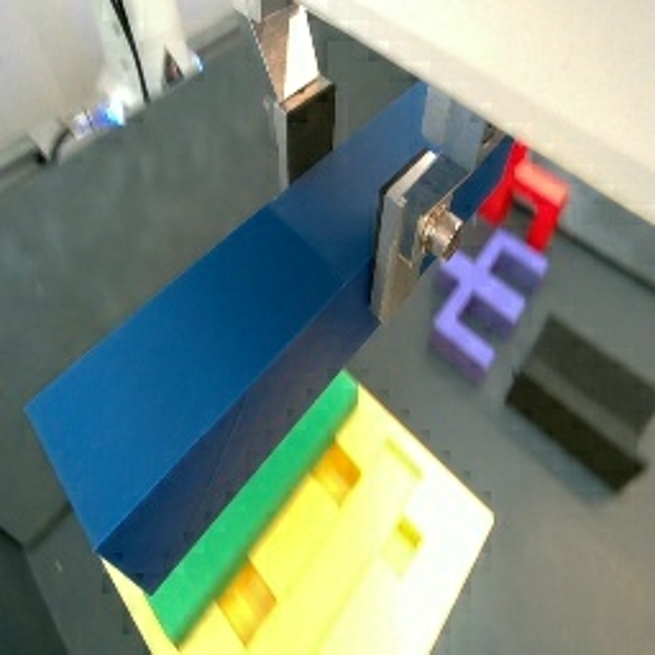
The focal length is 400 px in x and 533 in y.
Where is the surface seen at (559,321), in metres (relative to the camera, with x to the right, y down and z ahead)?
(0.261, -0.008, 0.433)

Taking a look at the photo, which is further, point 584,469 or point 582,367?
point 582,367

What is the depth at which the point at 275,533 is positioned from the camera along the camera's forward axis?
319 millimetres

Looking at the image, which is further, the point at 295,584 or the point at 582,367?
the point at 582,367

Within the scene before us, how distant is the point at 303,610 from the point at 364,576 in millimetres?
50

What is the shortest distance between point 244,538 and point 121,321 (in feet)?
0.734

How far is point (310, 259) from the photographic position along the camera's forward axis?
0.140m

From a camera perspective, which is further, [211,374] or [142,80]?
[142,80]

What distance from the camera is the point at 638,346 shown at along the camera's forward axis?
1.502 feet

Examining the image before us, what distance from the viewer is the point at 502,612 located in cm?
33.7

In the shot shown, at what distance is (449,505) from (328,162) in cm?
24.9

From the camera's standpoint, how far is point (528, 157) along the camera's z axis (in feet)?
1.895

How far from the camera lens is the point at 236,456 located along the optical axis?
0.423ft

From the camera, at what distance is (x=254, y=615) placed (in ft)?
1.033

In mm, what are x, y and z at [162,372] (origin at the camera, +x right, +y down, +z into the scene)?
(-46, 9, 118)

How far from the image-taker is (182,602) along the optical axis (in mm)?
273

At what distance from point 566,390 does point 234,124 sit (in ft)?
1.434
